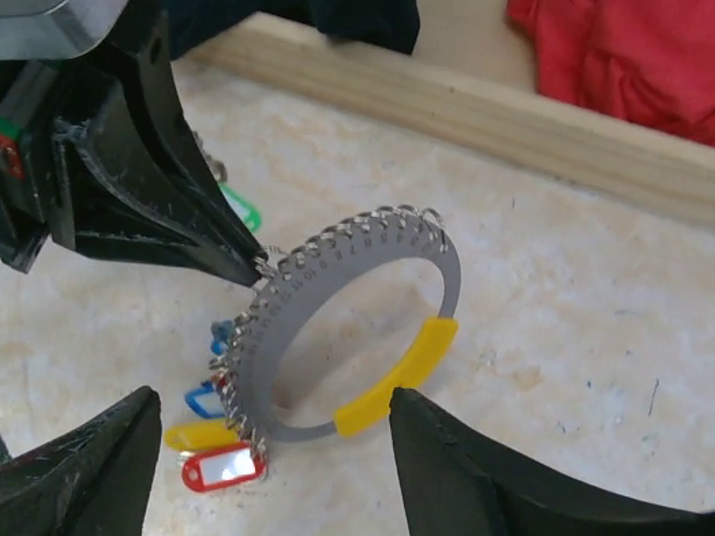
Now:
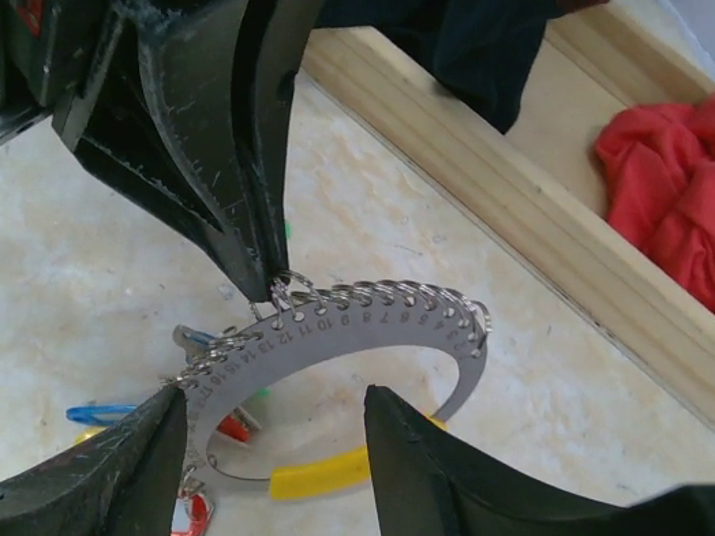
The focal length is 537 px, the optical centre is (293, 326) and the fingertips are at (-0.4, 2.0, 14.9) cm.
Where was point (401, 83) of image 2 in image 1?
[301, 50]
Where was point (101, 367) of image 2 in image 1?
[157, 381]
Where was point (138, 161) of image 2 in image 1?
[118, 229]
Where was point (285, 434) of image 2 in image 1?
[315, 378]
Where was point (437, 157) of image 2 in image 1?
[359, 97]
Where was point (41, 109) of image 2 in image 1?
[41, 232]
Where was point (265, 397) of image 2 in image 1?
[290, 351]
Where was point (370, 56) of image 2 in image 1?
[266, 39]
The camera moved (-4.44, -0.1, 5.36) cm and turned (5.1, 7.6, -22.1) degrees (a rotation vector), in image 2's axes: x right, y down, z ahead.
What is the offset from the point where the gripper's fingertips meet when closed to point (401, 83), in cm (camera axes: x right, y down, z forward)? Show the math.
Match in image 1: (301, 50)
Lens distortion: small
Without the rotation = (301, 50) rotated by (-5.1, -7.6, 22.1) degrees = (322, 117)
Shift in x = 322 − 401 = -79 px
Pixels from centre = 322 − 293 = 29 px
Depth = (focal length × move right − pixels from centre × move ahead) ÷ shift = (537 × (-4.44) − 29 × 5.36) ÷ (-79) = (-2384.28 − 155.44) ÷ (-79) = -2539.72 ÷ (-79) = 32.1 cm
Right of the camera ≈ 6.6 cm
Down from the camera ≈ -14.7 cm
Offset = (right, down, depth) − fingertips = (6.6, -14.7, 32.1) − (-0.4, 2.0, 14.9) = (7.0, -16.7, 17.2) cm
Between the fingers? no
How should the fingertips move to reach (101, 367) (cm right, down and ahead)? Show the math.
Match in image 1: (157, 381)
Lens distortion: small
Without the rotation = (157, 381) rotated by (-5.1, -7.6, 22.1) degrees = (57, 360)
Shift in x = 57 − 101 = -44 px
Pixels from centre = 57 − 293 = -236 px
Depth = (focal length × move right − pixels from centre × move ahead) ÷ shift = (537 × (-4.44) − (-236) × 5.36) ÷ (-44) = (-2384.28 − (-1264.96)) ÷ (-44) = -1119.32 ÷ (-44) = 25.4 cm
Right of the camera = (x − centre x) × depth ÷ focal length = (101 − 293) × 25.4 ÷ 537 = -9.1 cm
Down from the camera = (y − centre y) × depth ÷ focal length = (367 − 326) × 25.4 ÷ 537 = 1.9 cm
Offset = (right, down, depth) − fingertips = (-9.1, 1.9, 25.4) − (-0.4, 2.0, 14.9) = (-8.7, -0.1, 10.5) cm
Between the fingers? no
